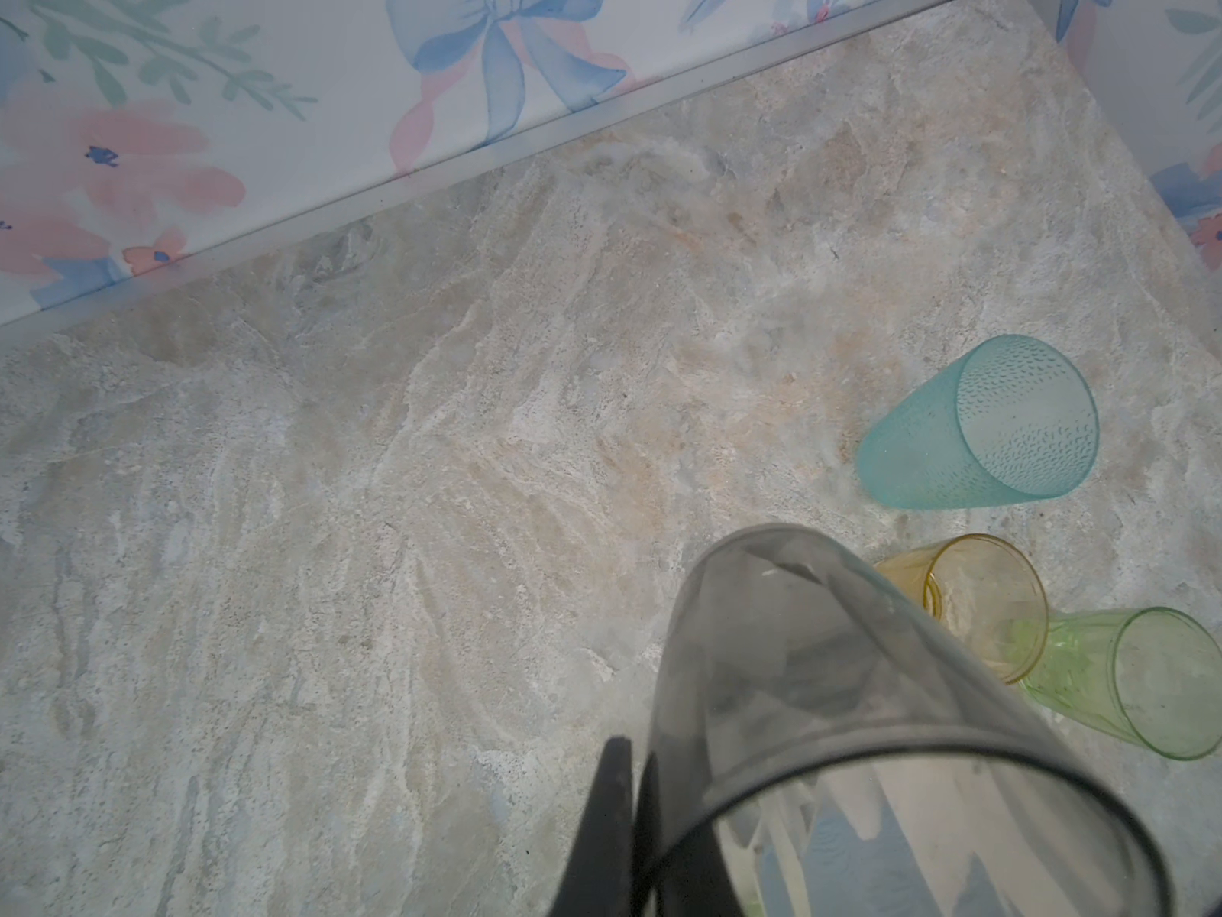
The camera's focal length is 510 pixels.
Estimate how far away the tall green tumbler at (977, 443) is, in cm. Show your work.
Real size ≈ 7.6 cm
Edge pixels: (966, 354), (985, 506)
Apparent size = √((985 - 966)² + (506 - 354)²) = 153 px
Distance from the camera = focal length · real size / apparent size = 510 · 7.6 / 153 = 25.3 cm
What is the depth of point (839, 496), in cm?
36.2
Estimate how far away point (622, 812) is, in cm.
7.3
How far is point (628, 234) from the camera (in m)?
0.379
